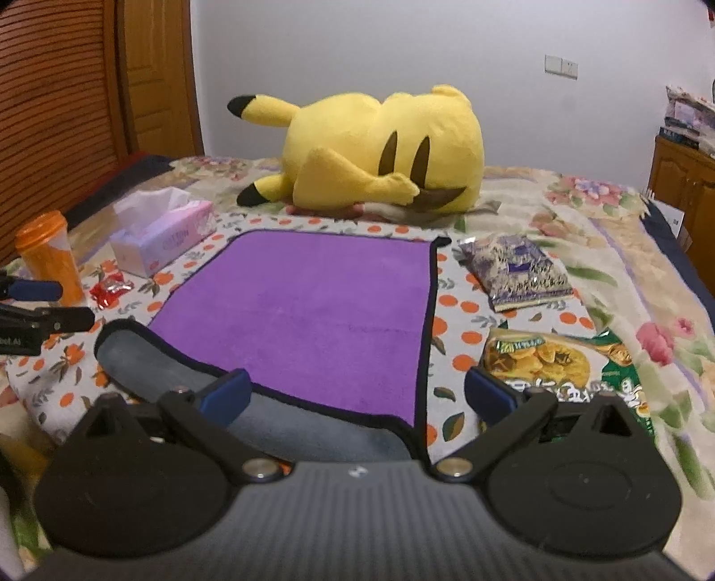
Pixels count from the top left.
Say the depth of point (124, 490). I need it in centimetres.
4.0 cm
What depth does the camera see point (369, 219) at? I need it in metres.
0.558 m
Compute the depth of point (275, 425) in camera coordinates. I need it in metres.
0.199 m
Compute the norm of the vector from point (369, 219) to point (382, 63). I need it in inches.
46.5 in
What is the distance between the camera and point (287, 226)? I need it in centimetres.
49.8 cm
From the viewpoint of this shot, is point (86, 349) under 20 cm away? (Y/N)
N
